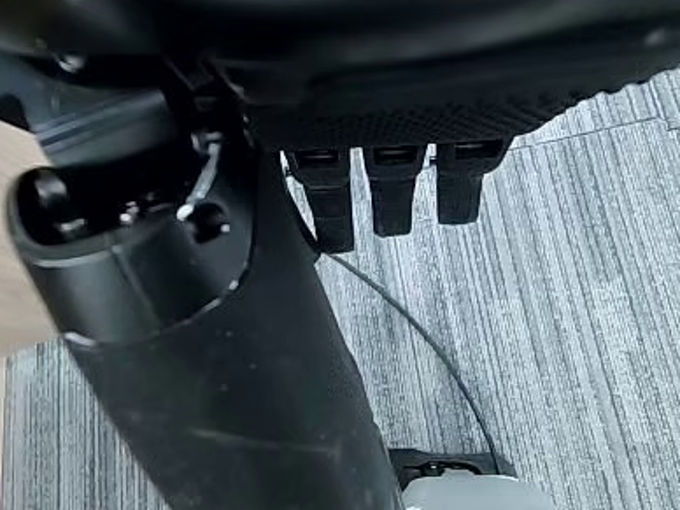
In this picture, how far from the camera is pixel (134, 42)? Approx. 0.050m
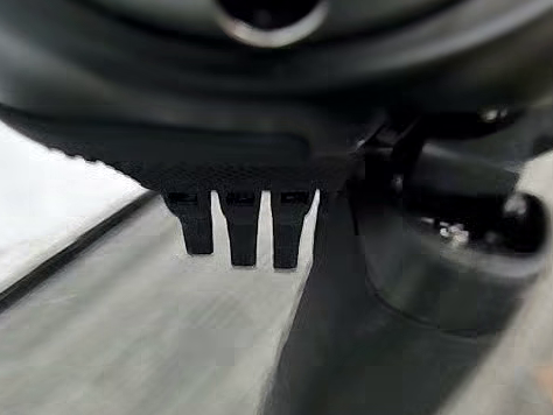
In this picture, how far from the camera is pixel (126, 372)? Approx. 0.550m
